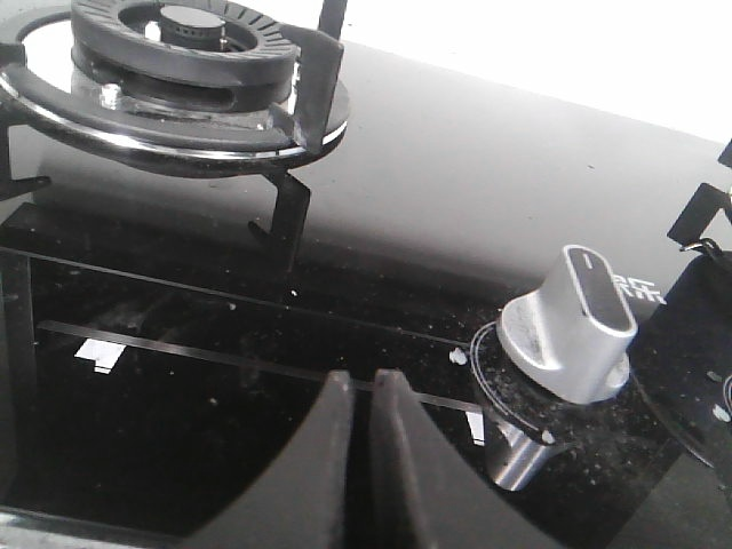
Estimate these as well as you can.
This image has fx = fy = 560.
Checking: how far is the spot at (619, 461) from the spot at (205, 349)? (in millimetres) 126mm
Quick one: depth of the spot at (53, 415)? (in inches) 5.4in
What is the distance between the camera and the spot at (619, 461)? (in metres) 0.169m
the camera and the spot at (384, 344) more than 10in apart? No
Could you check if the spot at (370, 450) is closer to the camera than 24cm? Yes
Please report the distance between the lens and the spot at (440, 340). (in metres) 0.192m
